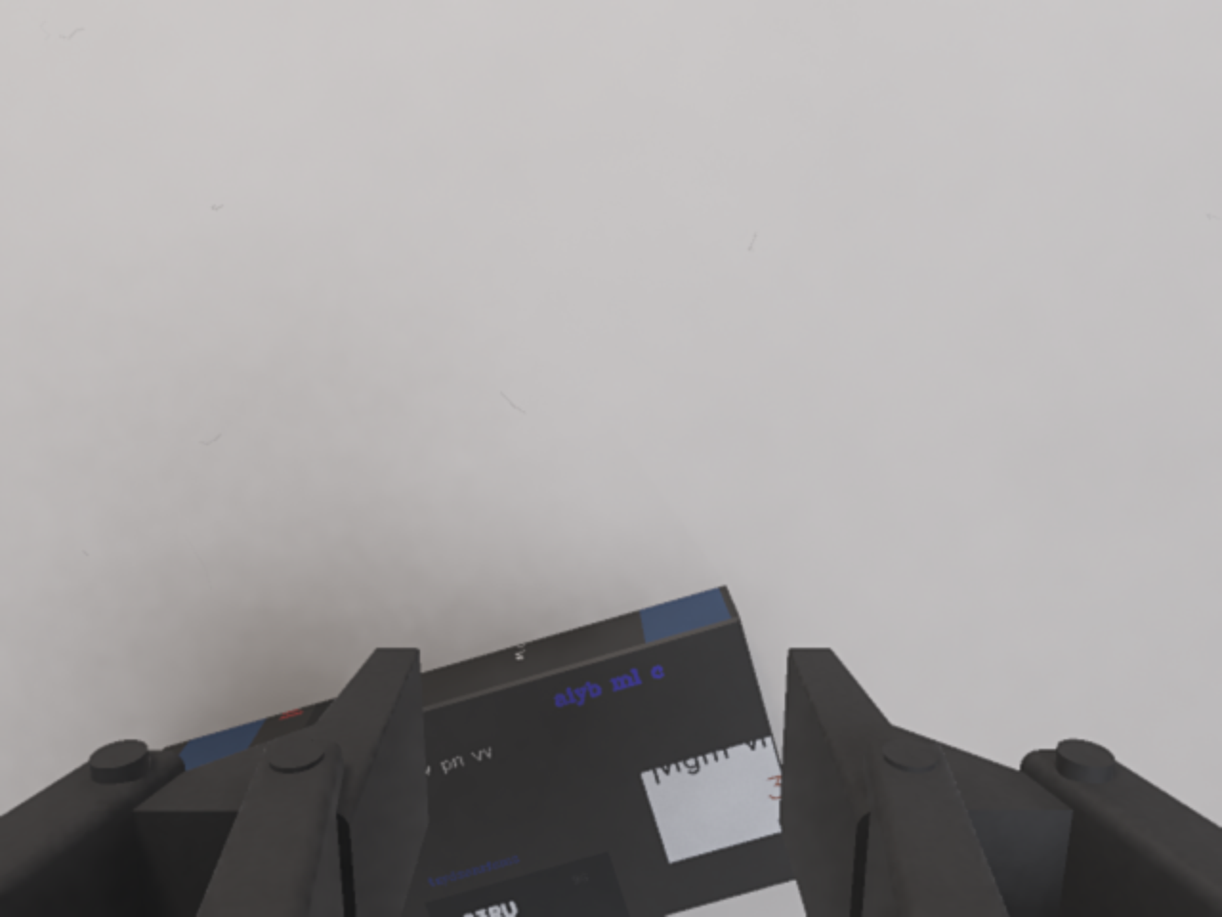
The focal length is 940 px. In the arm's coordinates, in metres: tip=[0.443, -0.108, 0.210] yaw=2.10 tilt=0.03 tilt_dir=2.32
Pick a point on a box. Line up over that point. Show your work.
Box: at (589, 770)
Spot straight below the gripper: (587, 470)
Gap right in the image: about -0.001 m
Gap up in the image: about -0.070 m
Image right, in the arm's axes = (cos(yaw), sin(yaw)) = (cos(2.10), sin(2.10)) = (-0.505, 0.863)
Image up, in the arm's axes = (-sin(yaw), cos(yaw)) = (-0.863, -0.505)
Move = gap right * image right + gap up * image up = -0.001 * (-0.505, 0.863) + (-0.070) * (-0.863, -0.505) = (0.061, 0.034) m
Goal = tip + move = (0.443, -0.108) + (0.061, 0.034) = (0.504, -0.074) m
Distance to move = sqrt(0.061^2 + 0.034^2) = 0.070 m
Lined up to begin with (within 0.02 m)? 0.070 >= 0.02, so no
